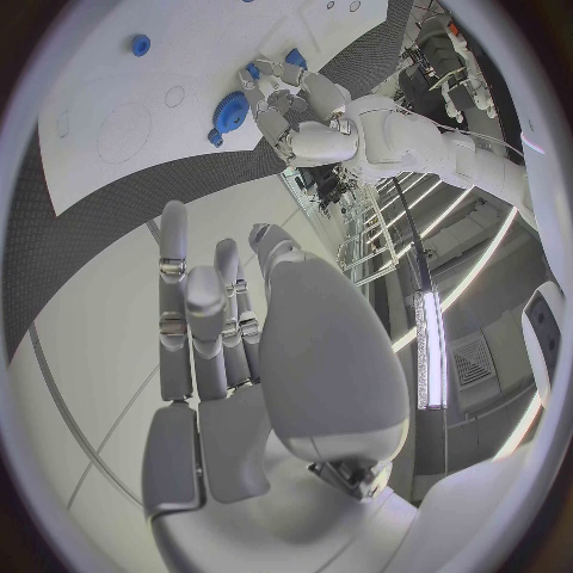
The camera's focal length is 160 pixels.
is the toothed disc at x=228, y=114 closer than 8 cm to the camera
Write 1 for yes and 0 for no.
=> 0
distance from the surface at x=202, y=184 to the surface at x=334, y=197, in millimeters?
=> 1698 mm.
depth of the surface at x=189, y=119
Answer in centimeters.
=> 15.0 cm.
